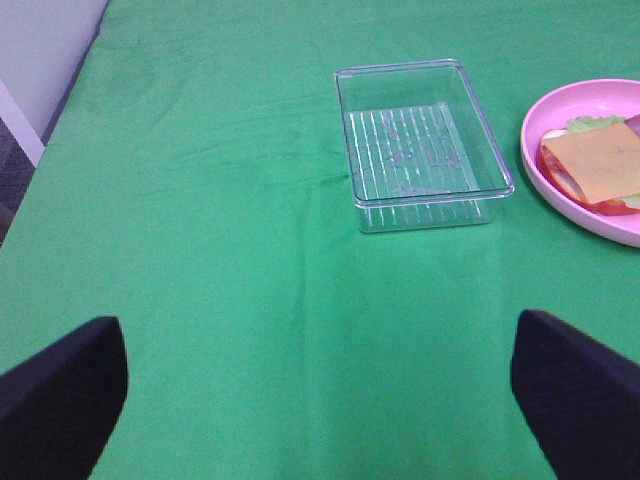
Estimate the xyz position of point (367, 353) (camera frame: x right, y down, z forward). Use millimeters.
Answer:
(38, 102, 374)

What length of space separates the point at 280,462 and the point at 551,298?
242 millimetres

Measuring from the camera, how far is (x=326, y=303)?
40.2 cm

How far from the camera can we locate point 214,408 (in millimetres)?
354

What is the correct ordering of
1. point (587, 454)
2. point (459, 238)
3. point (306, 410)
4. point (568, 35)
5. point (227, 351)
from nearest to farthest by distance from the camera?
point (587, 454) → point (306, 410) → point (227, 351) → point (459, 238) → point (568, 35)

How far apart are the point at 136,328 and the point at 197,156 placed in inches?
7.75

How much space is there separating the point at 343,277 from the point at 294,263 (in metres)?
0.045

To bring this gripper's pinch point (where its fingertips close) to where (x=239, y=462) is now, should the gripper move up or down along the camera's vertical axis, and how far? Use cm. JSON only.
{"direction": "down", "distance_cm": 13.1}

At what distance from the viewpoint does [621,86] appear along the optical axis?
51.1 centimetres

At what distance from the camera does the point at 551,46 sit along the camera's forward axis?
611 millimetres

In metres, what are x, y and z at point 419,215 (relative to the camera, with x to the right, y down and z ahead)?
(0.090, -0.002, 0.435)

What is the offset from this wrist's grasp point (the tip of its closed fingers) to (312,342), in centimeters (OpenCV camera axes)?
(-0.4, 6.4, 26.1)

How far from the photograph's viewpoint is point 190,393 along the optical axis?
0.362 metres

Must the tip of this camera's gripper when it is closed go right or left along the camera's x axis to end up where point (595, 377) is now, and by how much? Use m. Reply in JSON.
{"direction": "right", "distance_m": 0.050}

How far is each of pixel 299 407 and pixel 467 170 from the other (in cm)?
27.6

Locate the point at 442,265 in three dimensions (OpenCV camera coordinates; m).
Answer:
(0.106, 0.040, 0.420)

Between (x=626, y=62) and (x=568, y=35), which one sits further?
(x=568, y=35)

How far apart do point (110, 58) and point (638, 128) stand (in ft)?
1.993

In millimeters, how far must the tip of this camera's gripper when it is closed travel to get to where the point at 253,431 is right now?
255

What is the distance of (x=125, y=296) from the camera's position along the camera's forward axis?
41.6 cm

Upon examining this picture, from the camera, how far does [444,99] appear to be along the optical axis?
1.793 feet

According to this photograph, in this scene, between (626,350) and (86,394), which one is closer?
(86,394)

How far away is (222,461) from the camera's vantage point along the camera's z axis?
0.332m

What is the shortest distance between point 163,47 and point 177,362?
443mm

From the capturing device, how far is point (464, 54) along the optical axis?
0.611m

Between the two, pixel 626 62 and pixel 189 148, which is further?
pixel 626 62

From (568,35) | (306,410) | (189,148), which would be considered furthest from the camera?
(568,35)
